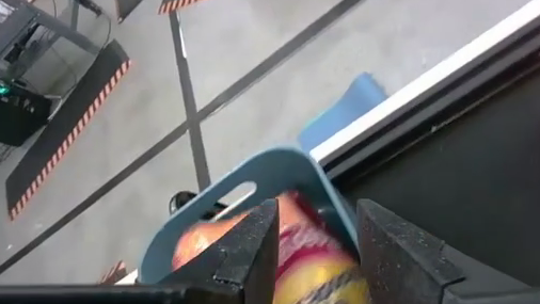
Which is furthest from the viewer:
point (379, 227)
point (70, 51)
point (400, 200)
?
point (70, 51)

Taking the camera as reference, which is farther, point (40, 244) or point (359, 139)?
point (40, 244)

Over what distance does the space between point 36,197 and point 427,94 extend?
295.2 cm

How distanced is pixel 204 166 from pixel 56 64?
2.12 m

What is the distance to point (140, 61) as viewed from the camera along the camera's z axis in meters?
2.38

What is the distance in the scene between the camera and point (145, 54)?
2.37 m

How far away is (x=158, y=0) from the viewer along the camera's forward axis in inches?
100.53

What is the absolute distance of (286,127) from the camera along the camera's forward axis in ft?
4.69

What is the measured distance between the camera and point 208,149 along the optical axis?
1.66 metres

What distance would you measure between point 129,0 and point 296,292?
3206mm

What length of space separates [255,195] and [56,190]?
2.64 m

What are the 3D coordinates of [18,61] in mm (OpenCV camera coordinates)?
(-2085, -754, 2959)

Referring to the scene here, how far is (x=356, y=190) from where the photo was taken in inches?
9.78

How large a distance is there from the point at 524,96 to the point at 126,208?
1.94 m

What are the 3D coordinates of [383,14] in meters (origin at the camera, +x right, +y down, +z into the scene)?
(0.453, -0.547, 1.351)

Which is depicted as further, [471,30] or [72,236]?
[72,236]

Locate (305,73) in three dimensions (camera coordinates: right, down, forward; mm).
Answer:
(155, -337, 1477)

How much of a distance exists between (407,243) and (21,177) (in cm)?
340.9

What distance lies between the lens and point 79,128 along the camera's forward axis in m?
2.55

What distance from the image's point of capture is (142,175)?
6.246 ft

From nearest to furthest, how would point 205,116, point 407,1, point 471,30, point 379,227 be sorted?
point 379,227 → point 471,30 → point 407,1 → point 205,116

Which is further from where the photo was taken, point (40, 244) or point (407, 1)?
point (40, 244)

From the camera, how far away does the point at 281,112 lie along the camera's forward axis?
1477 mm
